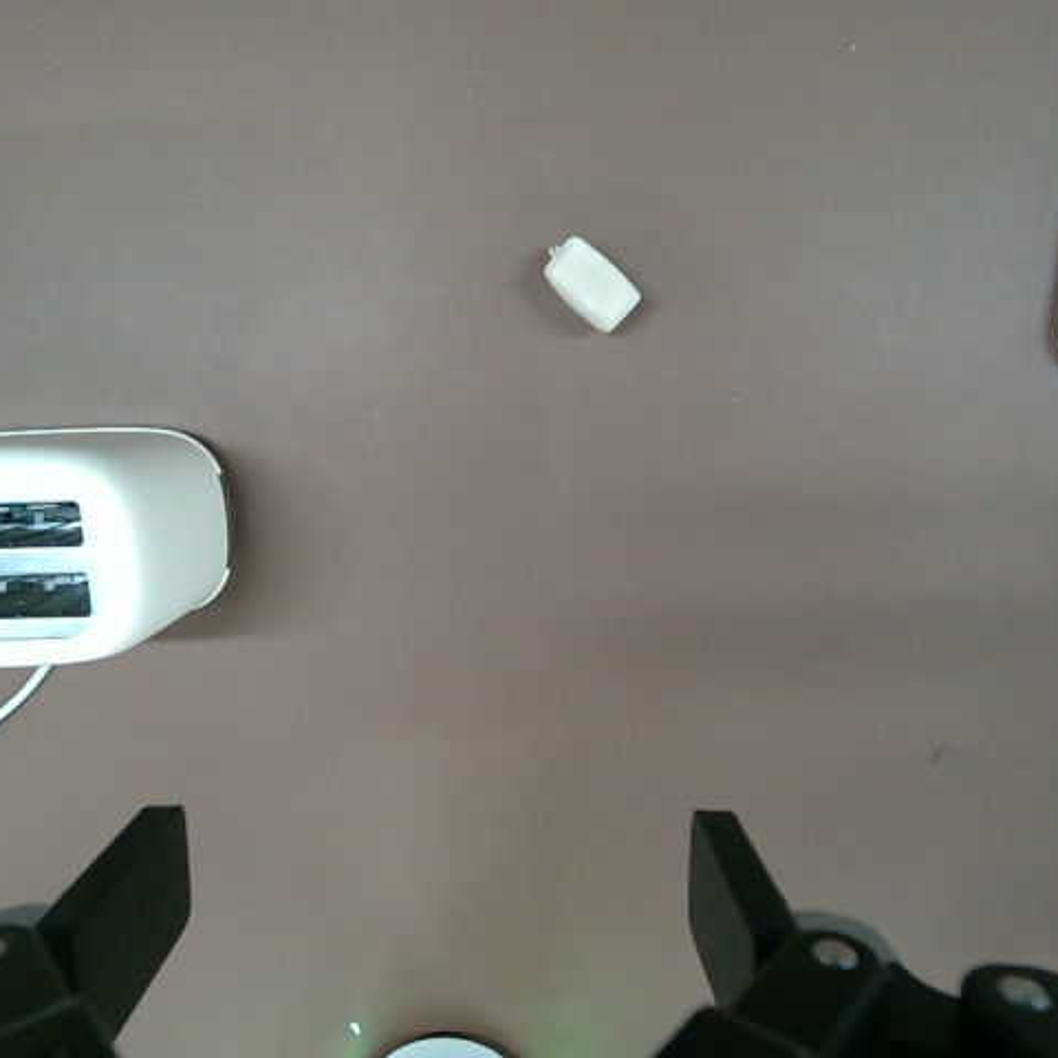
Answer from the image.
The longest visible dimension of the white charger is 2.7 inches.
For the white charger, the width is 1.6 inches.
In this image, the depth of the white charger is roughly 22.4 inches.
